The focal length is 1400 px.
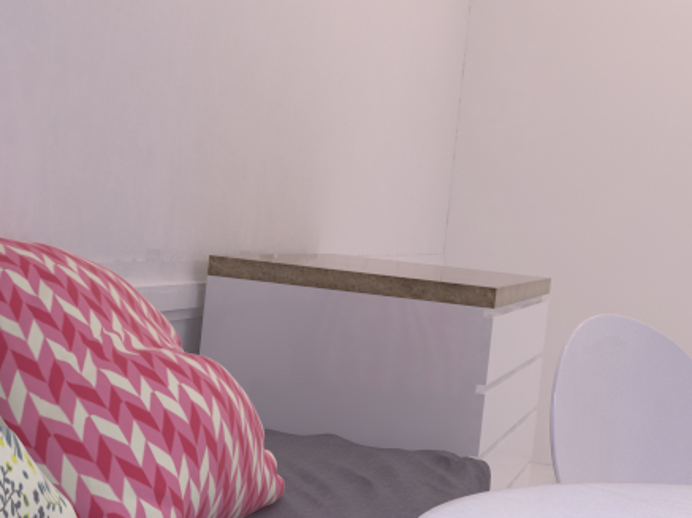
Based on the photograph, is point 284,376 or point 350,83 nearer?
point 284,376

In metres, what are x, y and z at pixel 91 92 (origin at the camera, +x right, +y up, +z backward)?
(-0.46, 0.30, -2.61)

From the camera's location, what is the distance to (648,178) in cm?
586

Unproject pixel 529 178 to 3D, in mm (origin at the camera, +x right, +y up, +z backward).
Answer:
(788, 346, -5985)

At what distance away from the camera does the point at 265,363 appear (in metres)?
3.14

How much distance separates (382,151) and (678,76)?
5.49 ft

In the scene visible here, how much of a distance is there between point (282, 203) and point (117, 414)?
196 cm

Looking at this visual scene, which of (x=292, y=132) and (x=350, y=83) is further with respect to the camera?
(x=350, y=83)

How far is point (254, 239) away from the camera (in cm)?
360

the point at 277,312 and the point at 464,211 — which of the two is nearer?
the point at 277,312

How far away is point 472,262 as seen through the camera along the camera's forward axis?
6.05 m

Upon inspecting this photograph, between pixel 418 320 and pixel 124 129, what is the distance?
757 mm

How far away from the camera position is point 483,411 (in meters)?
3.02

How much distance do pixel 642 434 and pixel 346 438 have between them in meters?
0.83

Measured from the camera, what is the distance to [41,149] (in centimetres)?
245

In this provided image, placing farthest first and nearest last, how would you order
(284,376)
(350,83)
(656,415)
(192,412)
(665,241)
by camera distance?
(665,241), (350,83), (284,376), (656,415), (192,412)

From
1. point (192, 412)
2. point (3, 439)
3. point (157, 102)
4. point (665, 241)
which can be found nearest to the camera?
point (3, 439)

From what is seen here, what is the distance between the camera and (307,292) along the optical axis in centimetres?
311

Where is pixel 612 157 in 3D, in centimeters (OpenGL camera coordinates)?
(113, 43, -589)

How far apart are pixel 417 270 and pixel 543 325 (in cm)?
57

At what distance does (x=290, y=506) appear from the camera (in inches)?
89.2

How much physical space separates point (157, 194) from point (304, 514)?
96cm

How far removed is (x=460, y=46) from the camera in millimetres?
5936
